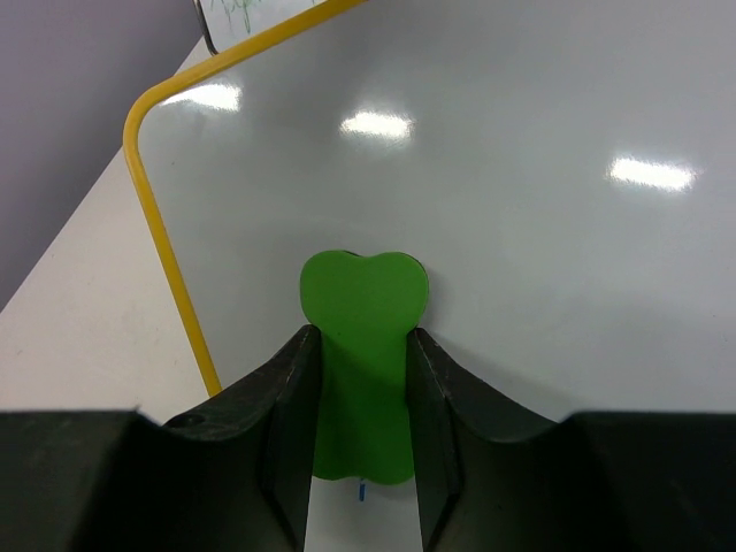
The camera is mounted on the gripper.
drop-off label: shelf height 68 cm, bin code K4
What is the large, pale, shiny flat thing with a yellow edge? It looks like a whiteboard with a yellow frame.
The whiteboard at <552, 230> — depth, in metres? 0.140 metres
Is the surface at <215, 268> less than 0.3 metres away from where the picture was taken? yes
what depth is the green eraser at <365, 301> at
In metres, please. 0.142 metres
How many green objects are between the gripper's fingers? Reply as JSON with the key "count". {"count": 1}
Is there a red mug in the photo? No, there isn't.
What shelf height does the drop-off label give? 68 cm
How much further away from here is the surface at <246, 322> than the surface at <671, 177>, in metres? 0.029 metres
